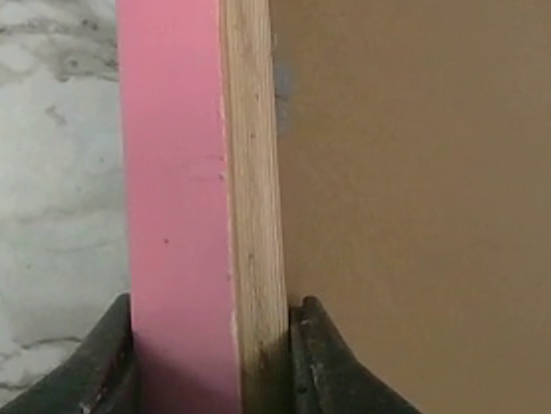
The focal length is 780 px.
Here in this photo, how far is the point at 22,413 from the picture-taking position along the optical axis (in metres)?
0.09

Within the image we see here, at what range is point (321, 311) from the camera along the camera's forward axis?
0.441 ft

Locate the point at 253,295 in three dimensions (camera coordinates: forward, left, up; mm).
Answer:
(125, 4, -14)

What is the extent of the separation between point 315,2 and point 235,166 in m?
0.06

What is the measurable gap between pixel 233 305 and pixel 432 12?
144 millimetres

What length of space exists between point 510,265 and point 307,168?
0.14 metres

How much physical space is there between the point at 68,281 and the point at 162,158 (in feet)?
0.91

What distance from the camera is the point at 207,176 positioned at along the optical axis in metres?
0.12

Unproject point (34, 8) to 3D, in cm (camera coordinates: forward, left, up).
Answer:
(39.2, 12.1, 10.0)

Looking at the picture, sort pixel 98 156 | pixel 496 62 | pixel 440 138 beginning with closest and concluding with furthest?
pixel 440 138 → pixel 496 62 → pixel 98 156

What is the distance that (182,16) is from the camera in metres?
0.13

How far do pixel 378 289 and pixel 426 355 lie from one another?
0.107 ft

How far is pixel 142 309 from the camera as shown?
0.12m

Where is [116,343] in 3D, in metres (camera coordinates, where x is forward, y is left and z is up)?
(0.116, 0.024, -0.020)

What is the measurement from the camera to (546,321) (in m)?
0.30

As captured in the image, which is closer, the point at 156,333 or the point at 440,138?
the point at 156,333

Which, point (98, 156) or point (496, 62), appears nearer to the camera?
point (496, 62)

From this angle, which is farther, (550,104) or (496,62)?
(550,104)

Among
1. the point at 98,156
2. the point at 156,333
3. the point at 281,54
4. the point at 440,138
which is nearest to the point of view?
the point at 156,333

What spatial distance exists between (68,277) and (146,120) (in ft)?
0.90

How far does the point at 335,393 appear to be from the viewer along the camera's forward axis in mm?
97

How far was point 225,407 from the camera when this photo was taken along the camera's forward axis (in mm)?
118

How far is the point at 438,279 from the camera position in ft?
0.70
